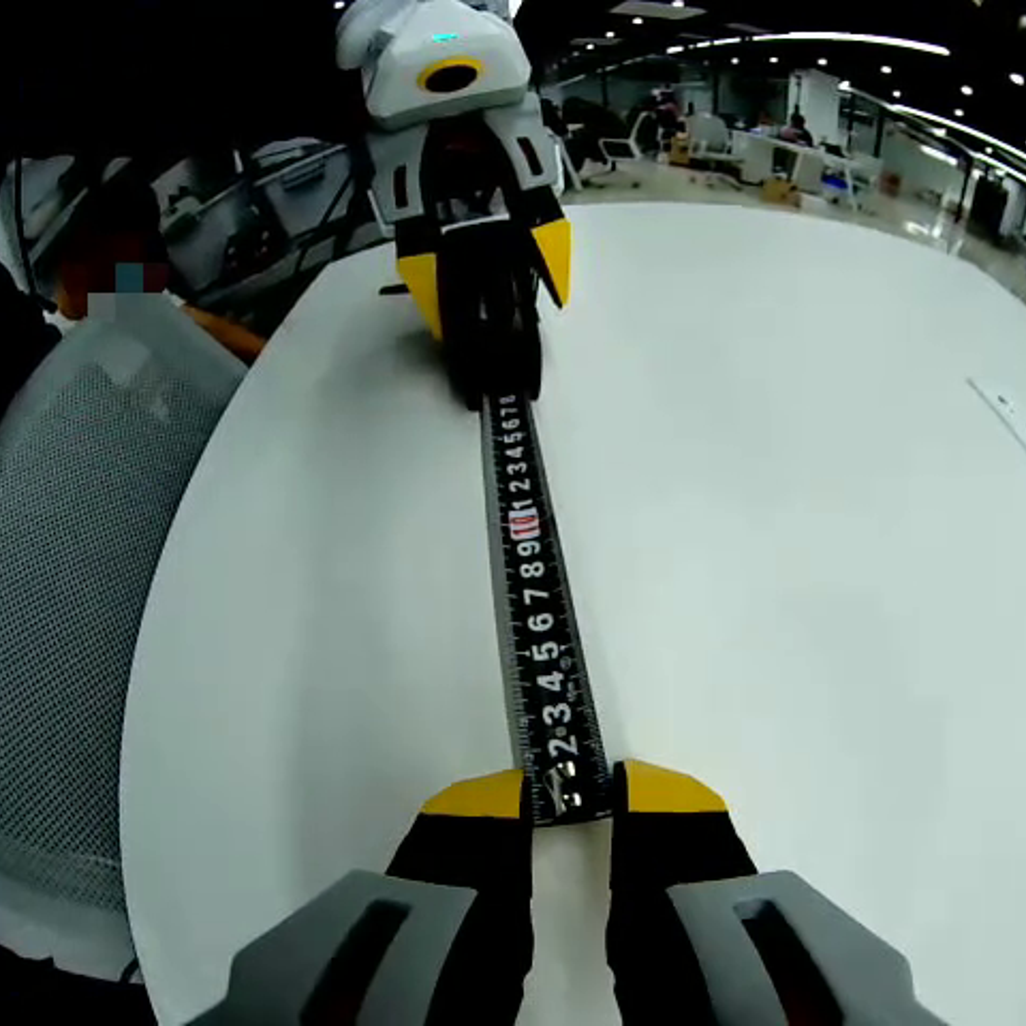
- 3.9 centimeters wide hole, the tape measure pass or not
Answer yes or no.
- Yes
- In this picture, how far from the camera is the tape measure? Measure in centimeters. Roughly is fine.
- Close to 12 centimeters.
